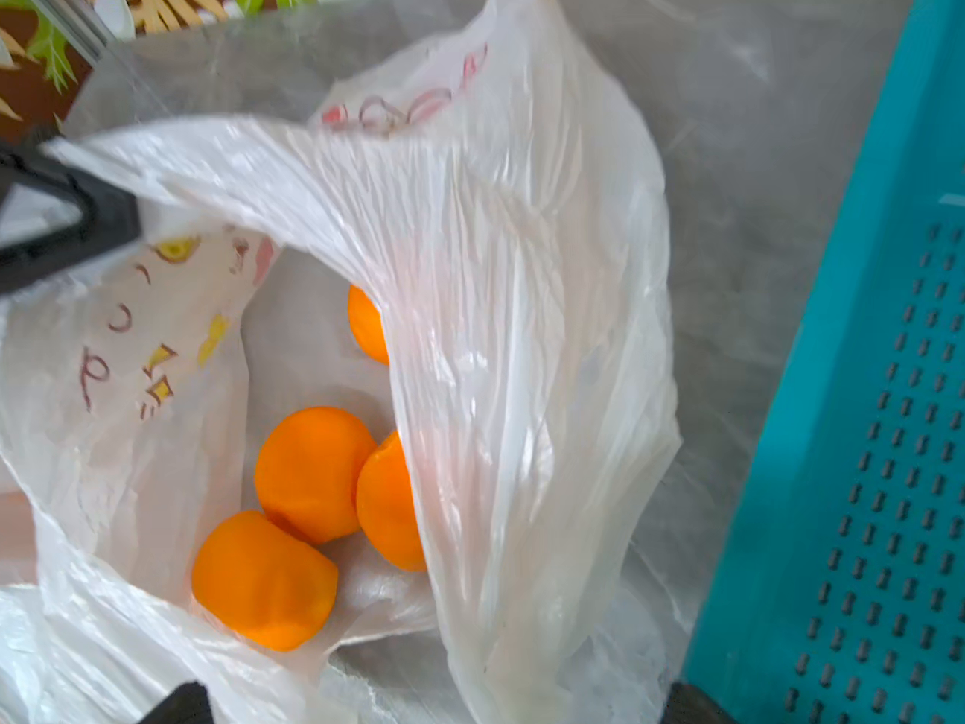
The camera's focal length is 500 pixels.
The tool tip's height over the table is 17.6 cm.
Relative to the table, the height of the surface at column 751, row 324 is 0.0 cm.
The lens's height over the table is 27.8 cm.
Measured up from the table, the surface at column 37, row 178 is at 21.0 cm.
